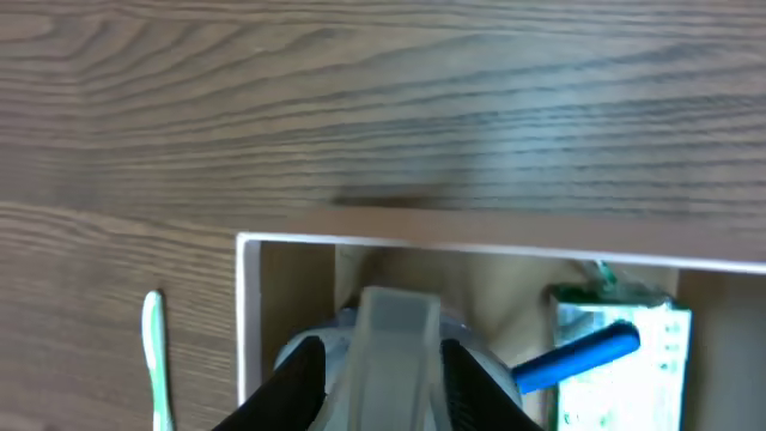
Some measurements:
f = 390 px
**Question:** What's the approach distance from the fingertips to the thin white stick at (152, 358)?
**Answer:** Counting only the direction the gripper points, the thin white stick at (152, 358) is ahead of the jaw tips by 11.7 centimeters.

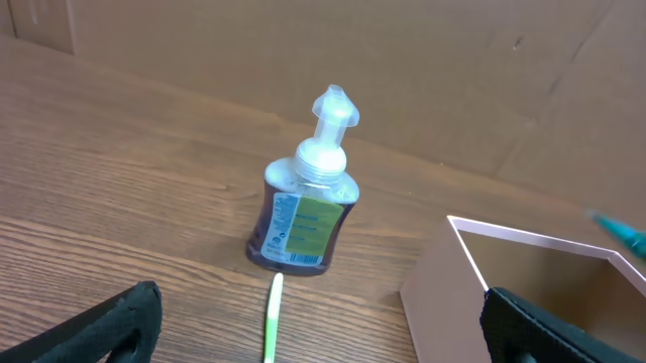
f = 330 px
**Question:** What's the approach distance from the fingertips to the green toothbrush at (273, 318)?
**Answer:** Counting only the direction the gripper points, the green toothbrush at (273, 318) is ahead of the jaw tips by 11.4 centimeters.

